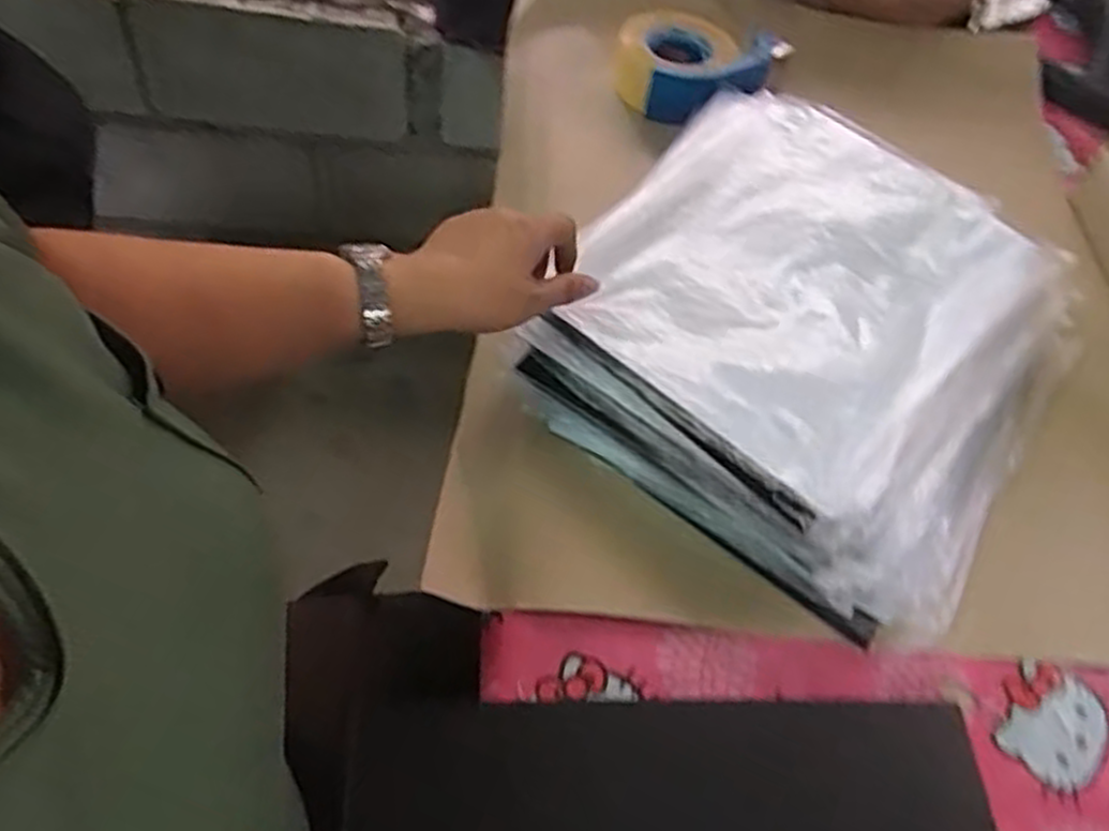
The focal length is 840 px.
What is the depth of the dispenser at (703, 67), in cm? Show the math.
Edge pixels: (624, 25), (787, 58)
Real span ≈ 17.5 cm
Span in the image = √((787 − 624)² + (58 − 25)²) = 166 px
Distance from the camera = focal length × real span / span in the image = 840 × 17.5 / 166 = 88.6 cm
